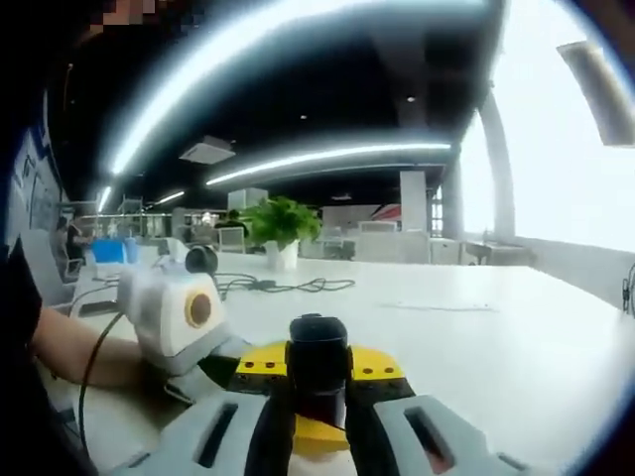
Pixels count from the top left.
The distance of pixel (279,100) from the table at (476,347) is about 121 in.
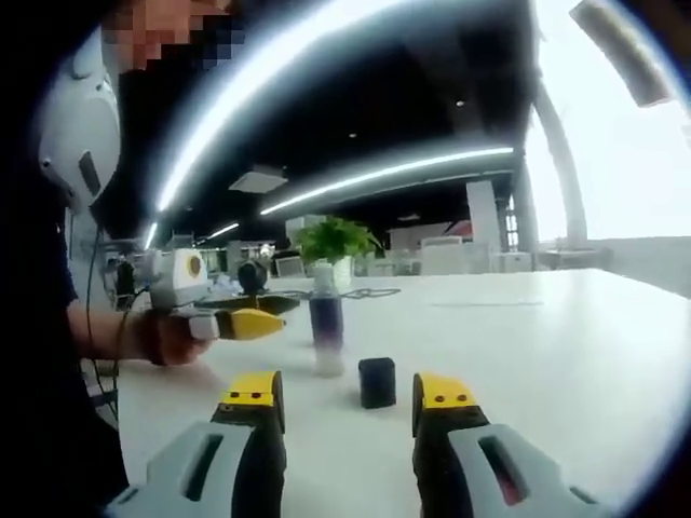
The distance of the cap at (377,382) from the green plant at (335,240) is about 32 in.
